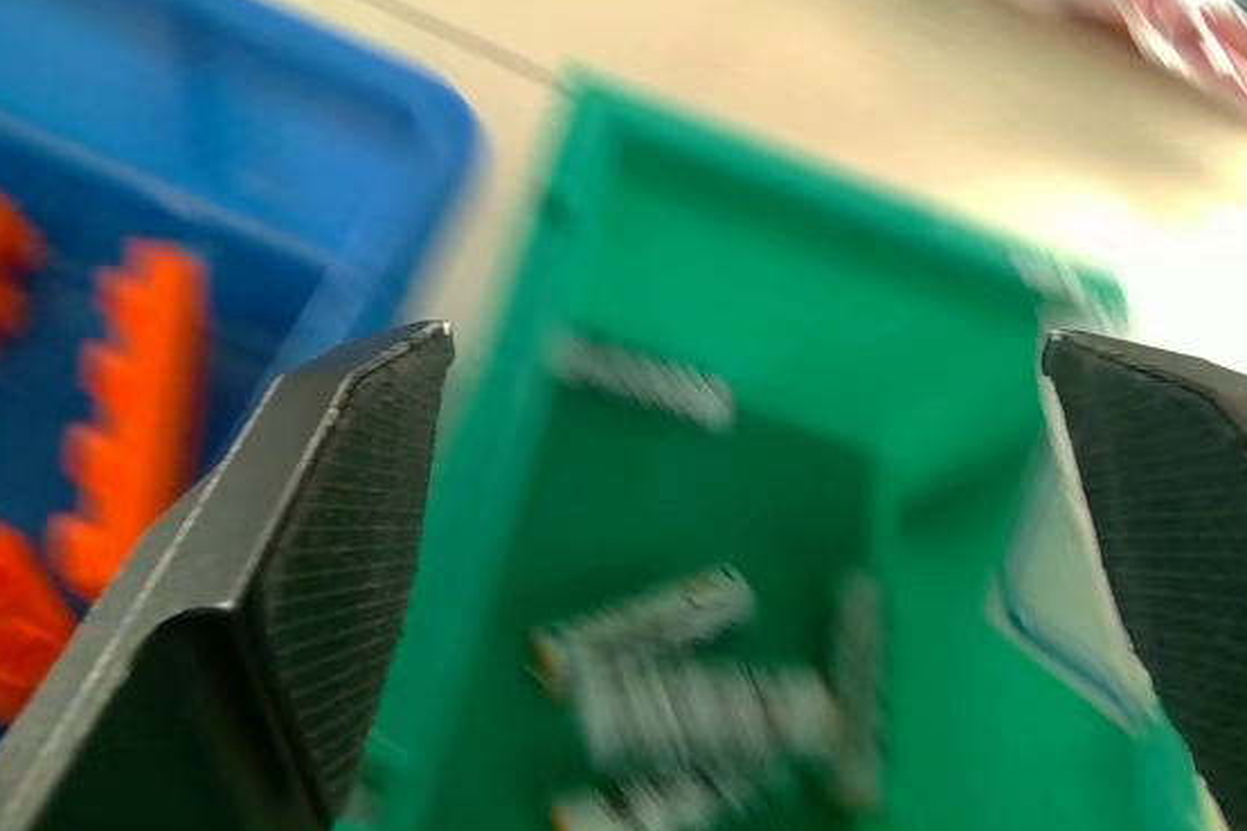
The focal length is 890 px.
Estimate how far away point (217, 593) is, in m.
0.06
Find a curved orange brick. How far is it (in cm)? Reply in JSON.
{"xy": [131, 460], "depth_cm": 16.2}
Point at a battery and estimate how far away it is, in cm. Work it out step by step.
Position in the image: (692, 611)
Edges: (633, 597), (653, 655)
Size in the image = √((653 − 633)² + (655 − 597)²) = 61 px
Real size ≈ 1.3 cm
Distance = focal length × real size ÷ size in the image = 890 × 1.3 ÷ 61 = 19.0 cm
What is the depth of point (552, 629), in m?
0.19
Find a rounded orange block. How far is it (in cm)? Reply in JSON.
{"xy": [1, 618], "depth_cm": 15.3}
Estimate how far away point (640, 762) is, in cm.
18.6
